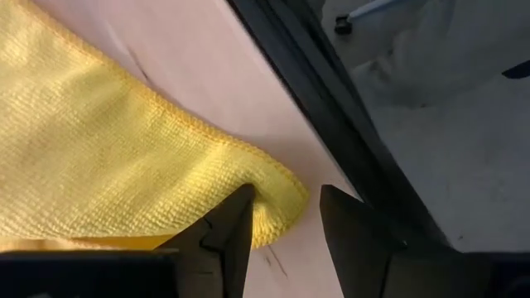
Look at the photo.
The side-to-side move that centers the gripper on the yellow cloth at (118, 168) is 0.08 m to the left.
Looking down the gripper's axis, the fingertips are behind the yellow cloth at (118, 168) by 0.01 m.
